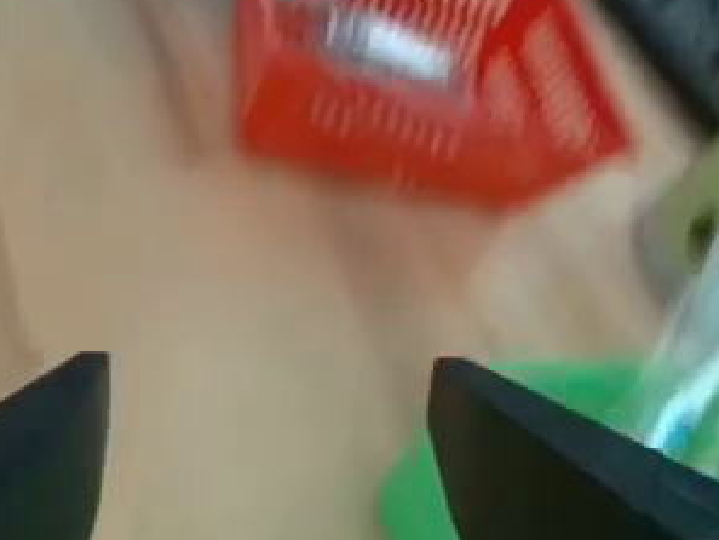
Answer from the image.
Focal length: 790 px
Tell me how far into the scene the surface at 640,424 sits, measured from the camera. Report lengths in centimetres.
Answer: 23.9 centimetres.
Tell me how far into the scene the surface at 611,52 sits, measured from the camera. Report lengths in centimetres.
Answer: 48.6 centimetres.
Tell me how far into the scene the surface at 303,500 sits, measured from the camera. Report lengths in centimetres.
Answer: 23.0 centimetres.
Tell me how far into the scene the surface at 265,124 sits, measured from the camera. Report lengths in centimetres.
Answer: 27.9 centimetres.
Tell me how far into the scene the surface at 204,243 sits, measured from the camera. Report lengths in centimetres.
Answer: 26.3 centimetres.
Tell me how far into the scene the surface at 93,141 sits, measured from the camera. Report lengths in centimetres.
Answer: 26.2 centimetres.
